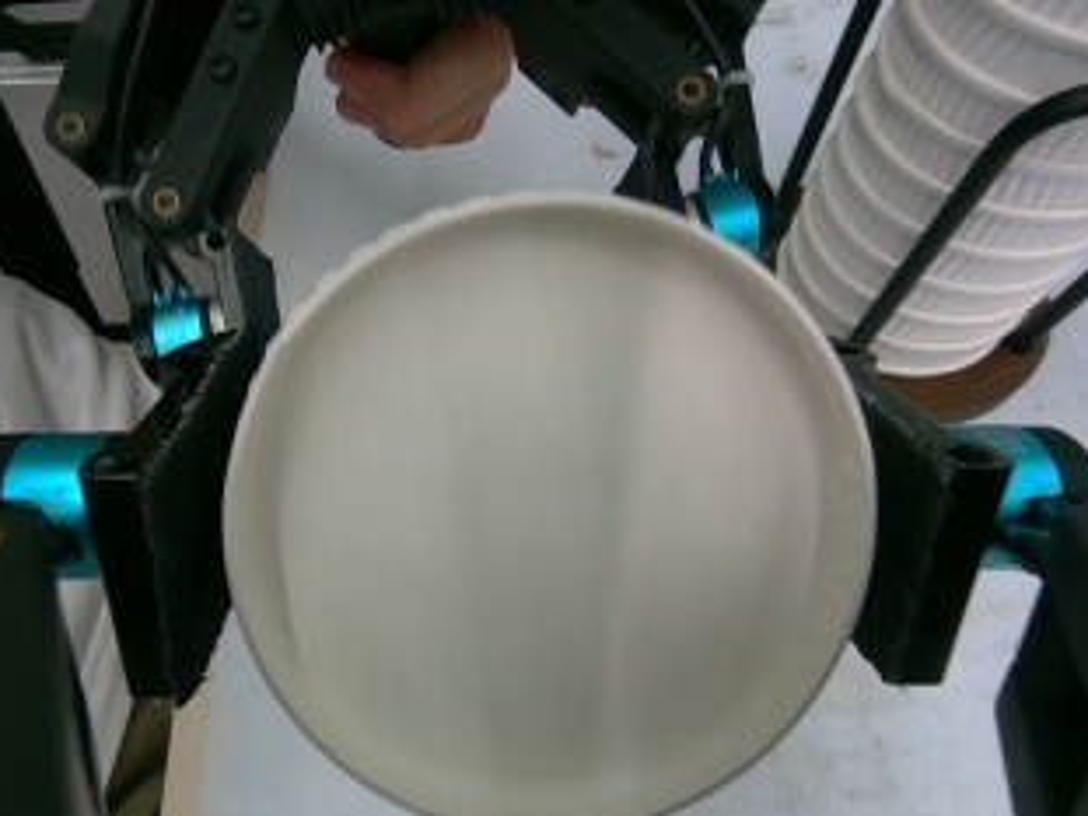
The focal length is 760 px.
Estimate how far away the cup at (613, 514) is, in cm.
7.9
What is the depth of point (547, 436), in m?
0.08
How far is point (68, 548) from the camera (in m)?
0.08
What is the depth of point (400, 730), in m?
0.09
